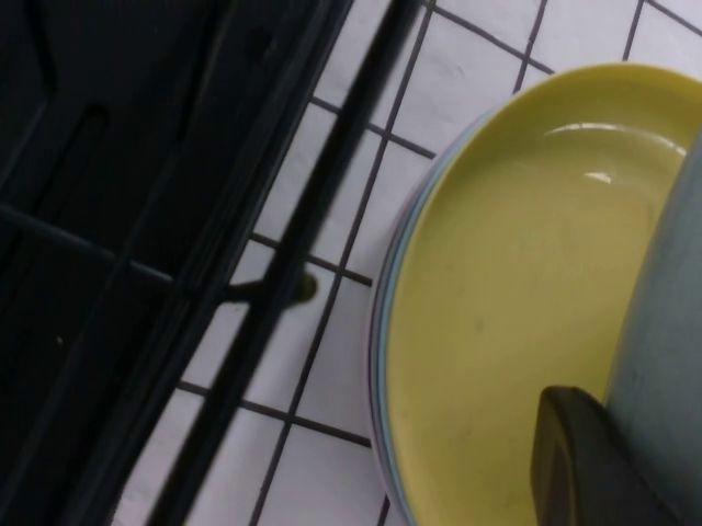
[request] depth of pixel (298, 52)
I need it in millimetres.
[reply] Approximately 205 mm.
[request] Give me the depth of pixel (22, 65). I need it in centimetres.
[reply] Approximately 17.5 cm.
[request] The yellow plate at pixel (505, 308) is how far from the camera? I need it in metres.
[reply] Approximately 0.208 m.
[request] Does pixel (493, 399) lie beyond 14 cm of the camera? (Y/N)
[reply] Y.
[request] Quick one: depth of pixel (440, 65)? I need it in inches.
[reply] Approximately 9.1 in.
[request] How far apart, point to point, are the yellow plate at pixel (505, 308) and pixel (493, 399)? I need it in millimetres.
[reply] Approximately 28 mm.
